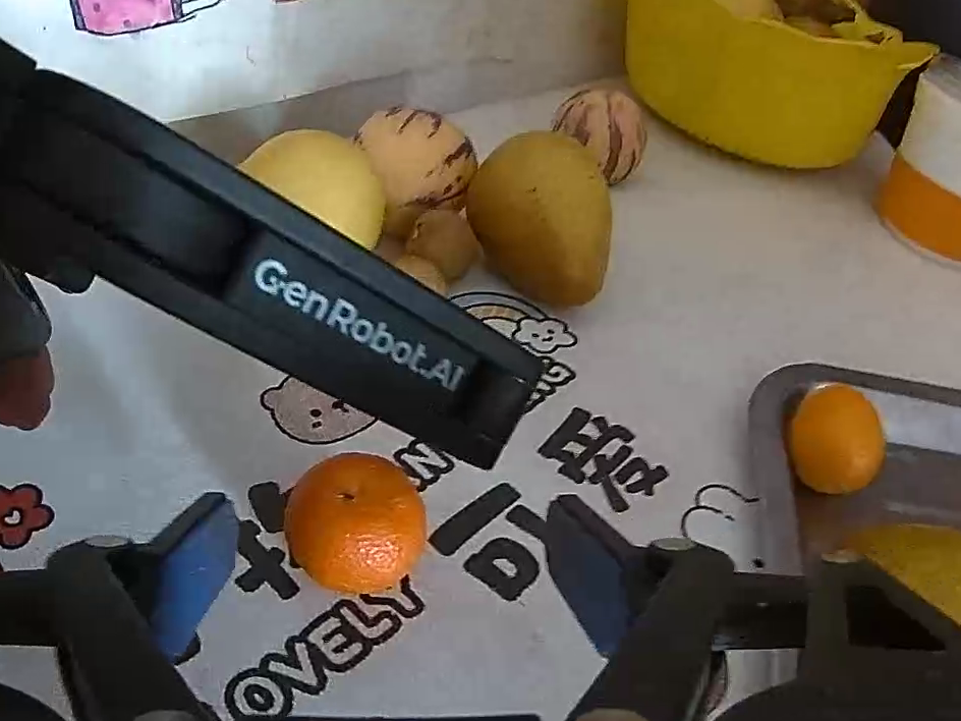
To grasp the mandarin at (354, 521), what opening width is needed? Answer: Just about 3.3 cm.
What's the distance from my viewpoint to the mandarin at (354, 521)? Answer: Estimated at 16.5 cm.
